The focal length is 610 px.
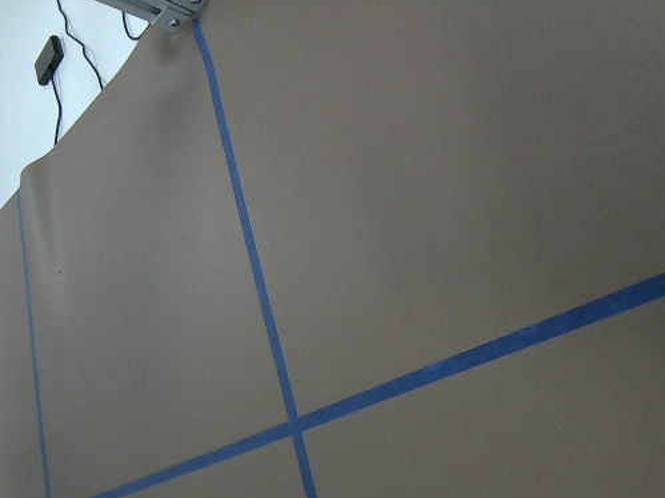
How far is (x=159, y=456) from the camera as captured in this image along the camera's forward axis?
18.36 inches

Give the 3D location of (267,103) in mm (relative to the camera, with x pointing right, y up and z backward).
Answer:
(-46, 104, -437)

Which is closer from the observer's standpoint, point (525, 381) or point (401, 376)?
point (525, 381)

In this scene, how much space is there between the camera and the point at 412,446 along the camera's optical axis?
336mm

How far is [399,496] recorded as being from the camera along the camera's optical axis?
33.7 centimetres

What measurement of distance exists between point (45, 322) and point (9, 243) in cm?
11.9

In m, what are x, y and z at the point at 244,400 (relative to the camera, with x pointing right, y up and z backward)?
(-0.059, -0.102, -0.419)

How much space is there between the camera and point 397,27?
0.373 metres

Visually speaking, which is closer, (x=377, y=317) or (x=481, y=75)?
(x=481, y=75)

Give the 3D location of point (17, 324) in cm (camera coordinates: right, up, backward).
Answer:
(-30.9, -7.4, -62.2)

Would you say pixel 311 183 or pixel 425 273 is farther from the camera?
pixel 311 183

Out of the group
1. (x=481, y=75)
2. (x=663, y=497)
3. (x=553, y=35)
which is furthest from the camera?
(x=481, y=75)

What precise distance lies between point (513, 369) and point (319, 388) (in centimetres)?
12.7

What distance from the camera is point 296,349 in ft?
1.296

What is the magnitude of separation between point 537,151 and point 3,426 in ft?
1.871

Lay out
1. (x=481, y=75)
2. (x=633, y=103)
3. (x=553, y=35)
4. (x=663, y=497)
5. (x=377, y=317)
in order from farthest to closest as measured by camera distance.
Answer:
(x=377, y=317), (x=481, y=75), (x=553, y=35), (x=633, y=103), (x=663, y=497)

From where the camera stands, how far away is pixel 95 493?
51.0 cm

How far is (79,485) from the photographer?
1.720 ft

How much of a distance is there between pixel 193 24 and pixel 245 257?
0.206 m

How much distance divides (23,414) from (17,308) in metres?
0.104

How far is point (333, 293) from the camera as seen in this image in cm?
38.1

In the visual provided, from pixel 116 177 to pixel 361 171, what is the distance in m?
0.265

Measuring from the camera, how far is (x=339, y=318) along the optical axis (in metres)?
0.377
